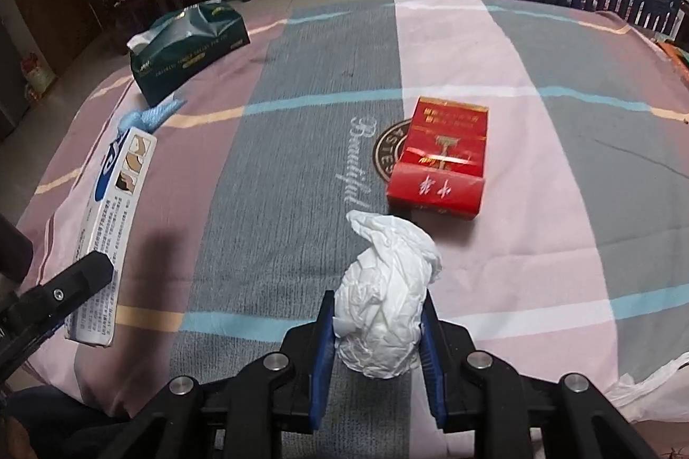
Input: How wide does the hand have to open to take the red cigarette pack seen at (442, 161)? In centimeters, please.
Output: 5.7 centimeters
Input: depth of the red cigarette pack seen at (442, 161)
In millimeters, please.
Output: 208 millimeters
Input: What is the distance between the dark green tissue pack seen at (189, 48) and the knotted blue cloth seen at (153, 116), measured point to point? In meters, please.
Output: 0.098 meters
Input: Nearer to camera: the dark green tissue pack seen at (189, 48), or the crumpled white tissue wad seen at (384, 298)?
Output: the crumpled white tissue wad
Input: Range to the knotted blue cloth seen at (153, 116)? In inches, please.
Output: 11.4 inches
